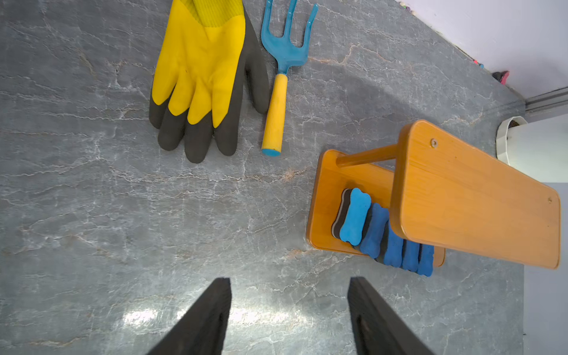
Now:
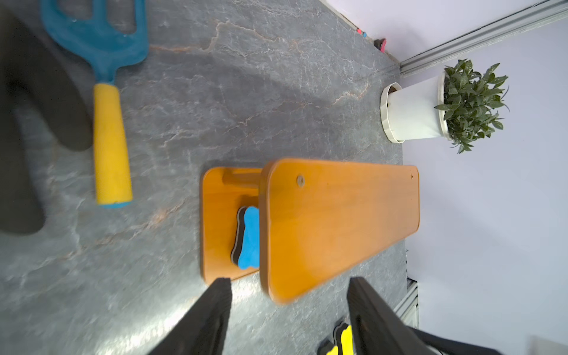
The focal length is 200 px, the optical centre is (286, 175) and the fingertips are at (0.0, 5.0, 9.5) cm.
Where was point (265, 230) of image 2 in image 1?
[403, 168]
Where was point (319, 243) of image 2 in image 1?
[442, 205]
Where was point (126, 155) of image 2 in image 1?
[283, 121]
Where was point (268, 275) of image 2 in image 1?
[401, 204]
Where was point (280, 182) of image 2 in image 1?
[419, 137]
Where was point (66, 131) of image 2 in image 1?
[259, 97]
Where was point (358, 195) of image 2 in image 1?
[483, 185]
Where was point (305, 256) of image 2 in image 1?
[429, 209]
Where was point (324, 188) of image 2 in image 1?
[452, 159]
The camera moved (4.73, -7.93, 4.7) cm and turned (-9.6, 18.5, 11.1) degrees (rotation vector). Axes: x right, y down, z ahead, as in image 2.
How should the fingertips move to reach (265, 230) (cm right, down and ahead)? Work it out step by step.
Match in image 1: (403, 168)
Lens distortion: small
Corrected for the turn = (403, 168) rotated by (9.6, -18.5, -11.1) degrees = (324, 122)
Shift in y = 122 - 230 = -108 px
Pixels from centre = 122 - 175 = -53 px
Depth = (focal length * move down - pixels from centre * move ahead) / shift = (200 * (-7.93) - (-53) * 4.7) / (-108) = (-1586 - (-249.1)) / (-108) = -1336.9 / (-108) = 12.4 cm
Right of the camera: about -1.3 cm
Down from the camera: about 3.2 cm
Offset = (right, down, depth) - fingertips = (-1.3, 3.2, 12.4) - (0.0, 5.0, 9.5) = (-1.3, -1.8, 2.9) cm
Between the fingers? no
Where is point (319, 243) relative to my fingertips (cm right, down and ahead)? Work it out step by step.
Match in image 1: (442, 205)
Lens distortion: small
Corrected for the turn = (442, 205) rotated by (9.6, -18.5, -11.1) degrees = (356, 149)
Shift in y = 149 - 243 = -94 px
Pixels from centre = 149 - 175 = -26 px
Depth = (focal length * move down - pixels from centre * move ahead) / shift = (200 * (-7.93) - (-26) * 4.7) / (-94) = (-1586 - (-122.2)) / (-94) = -1463.8 / (-94) = 15.6 cm
Right of the camera: about 2.6 cm
Down from the camera: about 5.0 cm
Offset = (right, down, depth) - fingertips = (2.6, 5.0, 15.6) - (0.0, 5.0, 9.5) = (2.6, 0.0, 6.1) cm
Between the fingers? no
